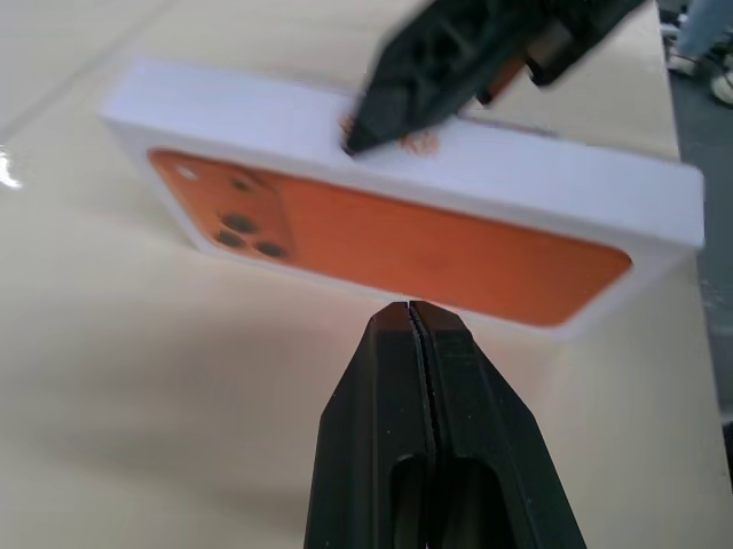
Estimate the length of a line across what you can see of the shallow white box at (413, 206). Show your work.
True size ≈ 17.9 cm
Opposite edges: (122, 144), (677, 262)
Size in the image = sqrt((677 - 122)^2 + (262 - 144)^2) = 567 px
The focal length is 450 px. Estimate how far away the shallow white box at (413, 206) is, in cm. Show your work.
Depth = focal length * true size / size in the image = 450 * 17.9 / 567 = 14.2 cm
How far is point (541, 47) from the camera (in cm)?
13.8
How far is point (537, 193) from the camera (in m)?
0.125
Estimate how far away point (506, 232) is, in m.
0.135
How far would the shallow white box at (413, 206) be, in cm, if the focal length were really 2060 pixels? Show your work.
Depth = focal length * true size / size in the image = 2060 * 17.9 / 567 = 65.0 cm
